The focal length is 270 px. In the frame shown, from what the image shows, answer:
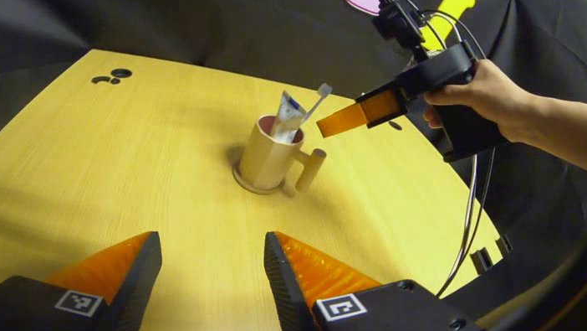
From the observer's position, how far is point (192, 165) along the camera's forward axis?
0.371 metres

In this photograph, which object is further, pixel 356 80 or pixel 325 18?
pixel 356 80

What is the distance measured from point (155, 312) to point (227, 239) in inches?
5.25

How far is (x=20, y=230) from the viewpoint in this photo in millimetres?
169

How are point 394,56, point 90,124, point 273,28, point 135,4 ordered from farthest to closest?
1. point 394,56
2. point 273,28
3. point 135,4
4. point 90,124

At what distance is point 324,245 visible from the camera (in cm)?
36.3

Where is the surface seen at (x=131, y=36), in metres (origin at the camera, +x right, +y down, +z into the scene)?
(-0.374, -0.344, 0.478)

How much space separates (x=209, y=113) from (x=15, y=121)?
36.5 centimetres

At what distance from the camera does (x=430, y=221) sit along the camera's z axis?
1.603 ft

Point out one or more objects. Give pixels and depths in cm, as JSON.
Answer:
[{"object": "round coaster", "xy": [254, 185], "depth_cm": 38.5}, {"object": "yellow wooden table", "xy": [119, 171], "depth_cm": 30.0}]

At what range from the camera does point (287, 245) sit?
0.141 metres

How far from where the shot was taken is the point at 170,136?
1.299ft

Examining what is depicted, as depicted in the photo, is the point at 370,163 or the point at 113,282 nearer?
the point at 113,282

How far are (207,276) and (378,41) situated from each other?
0.724 metres

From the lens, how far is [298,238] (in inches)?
13.99

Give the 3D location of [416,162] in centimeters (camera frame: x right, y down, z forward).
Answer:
(32.4, 0.5, 64.9)

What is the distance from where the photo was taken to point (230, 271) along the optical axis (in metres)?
0.278

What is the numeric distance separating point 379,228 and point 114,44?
0.733 m
